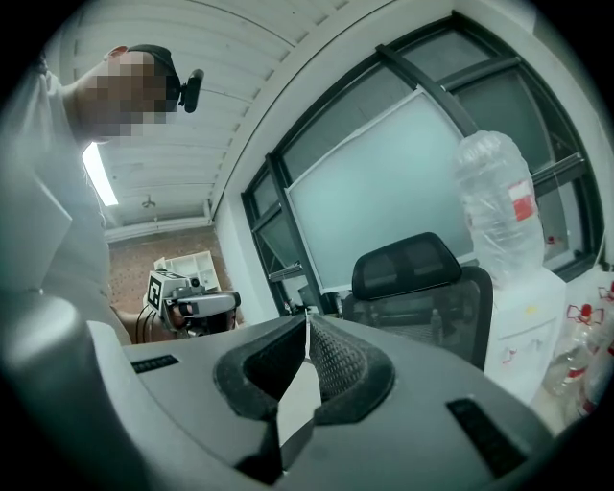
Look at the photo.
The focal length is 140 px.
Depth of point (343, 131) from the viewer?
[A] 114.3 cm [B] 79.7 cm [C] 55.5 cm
A
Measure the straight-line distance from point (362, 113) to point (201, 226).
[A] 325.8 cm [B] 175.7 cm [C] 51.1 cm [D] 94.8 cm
A
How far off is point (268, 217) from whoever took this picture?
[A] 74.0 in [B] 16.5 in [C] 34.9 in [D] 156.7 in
A
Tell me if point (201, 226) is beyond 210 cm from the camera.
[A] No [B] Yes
B
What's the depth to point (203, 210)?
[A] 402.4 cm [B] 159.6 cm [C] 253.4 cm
C
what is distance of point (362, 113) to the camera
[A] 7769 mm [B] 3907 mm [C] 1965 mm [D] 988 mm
D
